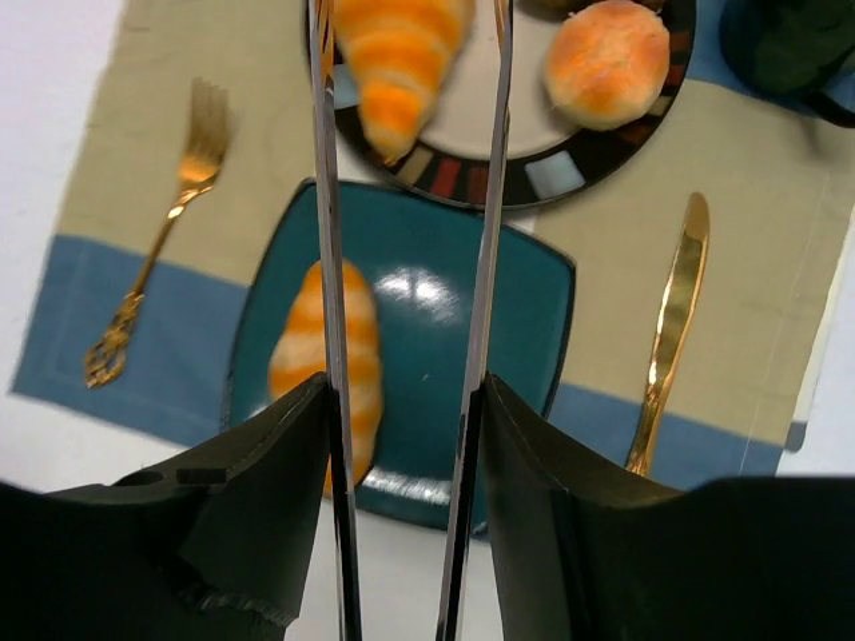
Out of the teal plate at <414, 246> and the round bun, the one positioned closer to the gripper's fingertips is the teal plate.
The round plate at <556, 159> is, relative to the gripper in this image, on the right.
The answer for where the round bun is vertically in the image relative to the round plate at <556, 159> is up.
